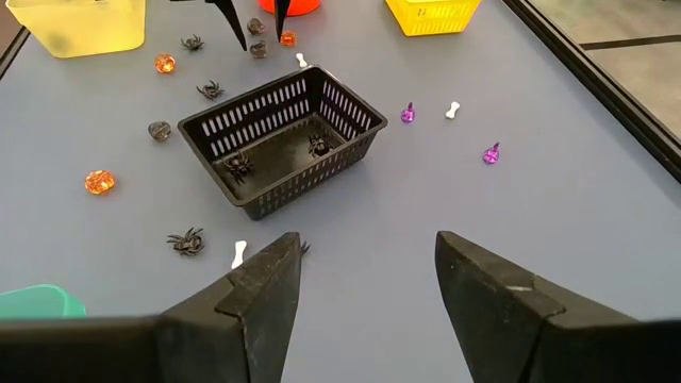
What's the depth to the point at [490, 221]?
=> 316 mm.
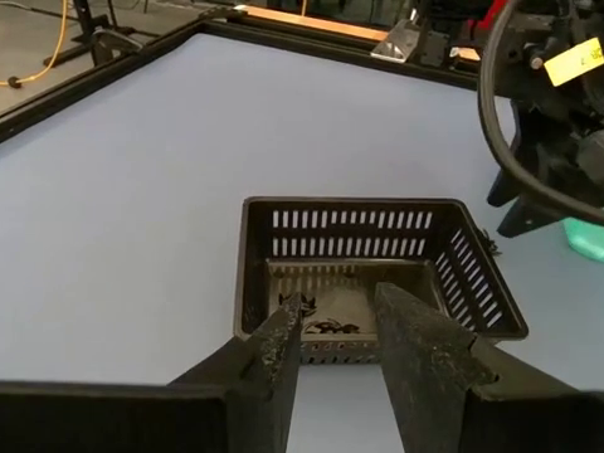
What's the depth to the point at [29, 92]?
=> 2408 mm.
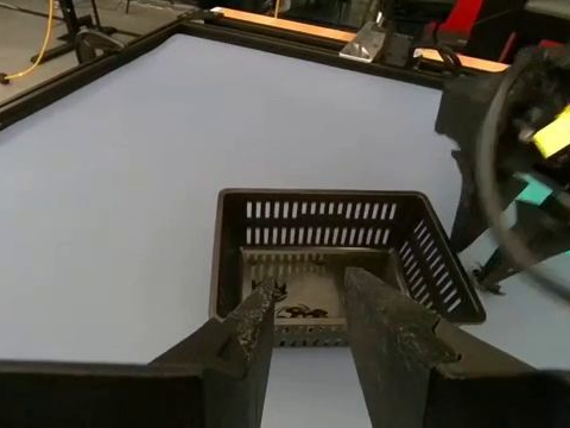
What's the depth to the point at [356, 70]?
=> 585 mm.
